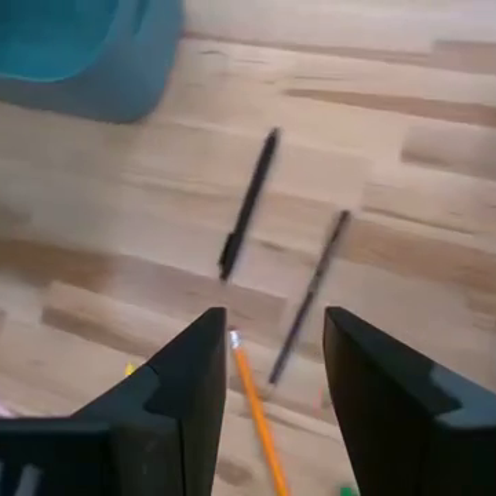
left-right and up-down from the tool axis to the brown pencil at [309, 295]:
right 2 inches, then down 5 inches
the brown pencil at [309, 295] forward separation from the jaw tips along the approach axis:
10 inches
